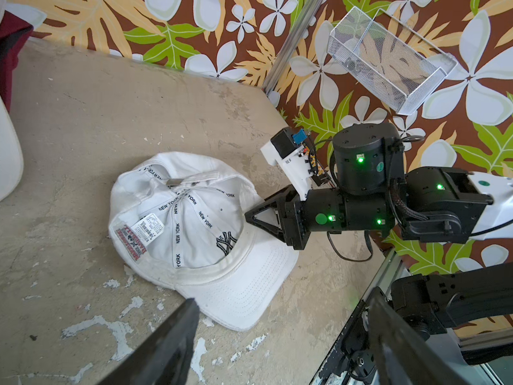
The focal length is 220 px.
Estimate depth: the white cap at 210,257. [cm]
33.5
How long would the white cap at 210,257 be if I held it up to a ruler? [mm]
285
